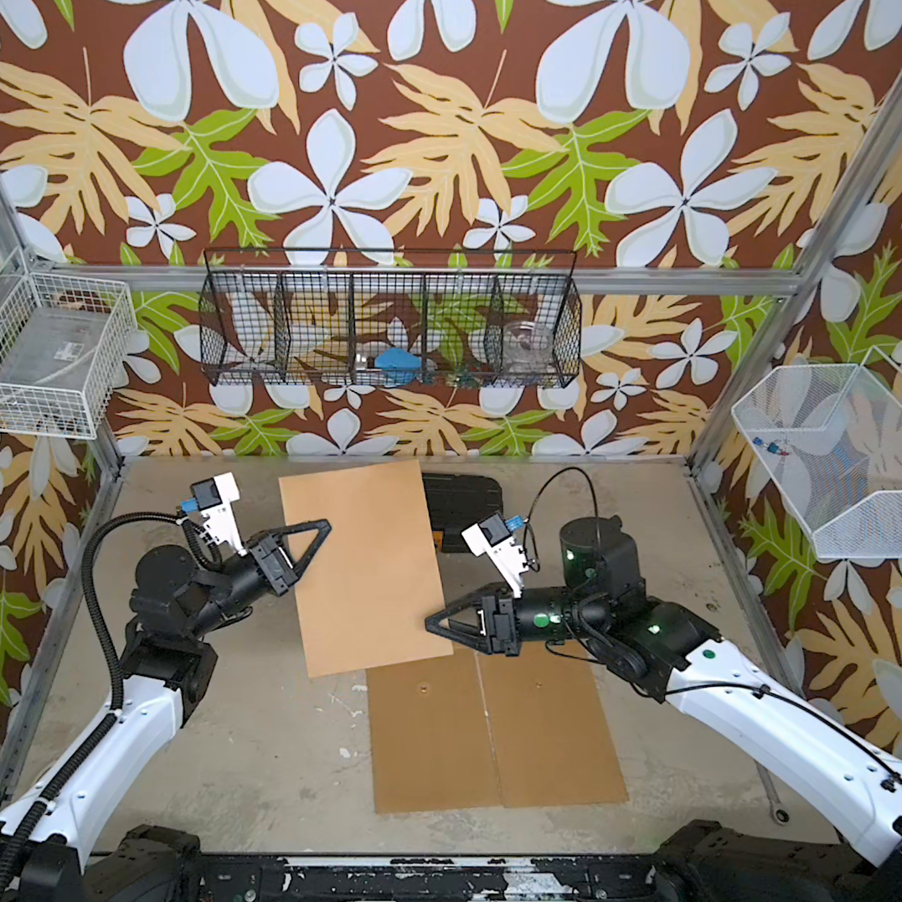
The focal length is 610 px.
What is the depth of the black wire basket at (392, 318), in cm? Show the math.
True span: about 21.0 cm
Edge pixels: (392, 250), (392, 385)
Span in the image = 385 - 250 = 135 px
Distance from the camera = focal length * true span / span in the image = 610 * 21.0 / 135 = 94.9 cm
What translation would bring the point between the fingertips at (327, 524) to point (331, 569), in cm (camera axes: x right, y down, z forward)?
0.5, 5.2, 0.2
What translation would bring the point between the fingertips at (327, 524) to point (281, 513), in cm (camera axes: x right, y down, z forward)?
-5.1, -1.3, -1.3
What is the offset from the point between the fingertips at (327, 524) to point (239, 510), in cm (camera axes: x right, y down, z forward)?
-9.3, -1.6, -4.4
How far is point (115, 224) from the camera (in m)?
0.90
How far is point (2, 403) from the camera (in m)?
0.79
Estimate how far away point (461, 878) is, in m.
0.78
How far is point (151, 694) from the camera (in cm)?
56.7
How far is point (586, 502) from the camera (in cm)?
117.7
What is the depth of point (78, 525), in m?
1.16
